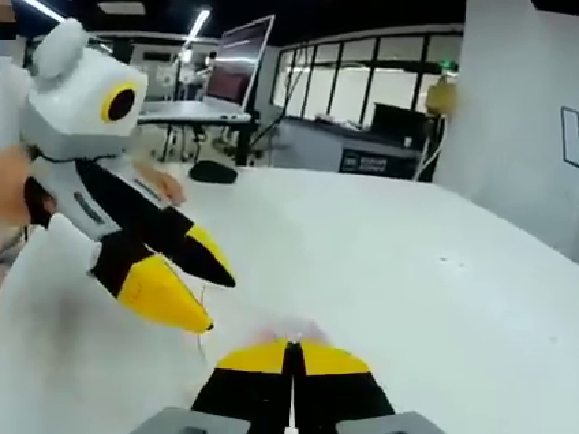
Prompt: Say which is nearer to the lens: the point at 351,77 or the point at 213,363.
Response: The point at 213,363.

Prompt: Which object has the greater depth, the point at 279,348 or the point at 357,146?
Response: The point at 357,146.

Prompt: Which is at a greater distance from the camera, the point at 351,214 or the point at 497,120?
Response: The point at 497,120.

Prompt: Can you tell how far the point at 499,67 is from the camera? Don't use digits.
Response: One hundred seventy-one centimetres.

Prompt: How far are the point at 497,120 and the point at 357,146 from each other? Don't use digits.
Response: One hundred twenty-five centimetres.

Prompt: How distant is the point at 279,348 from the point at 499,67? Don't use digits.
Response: Two hundred seventy-five centimetres.

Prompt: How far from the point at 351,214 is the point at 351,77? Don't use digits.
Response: Four hundred fifty-three centimetres.

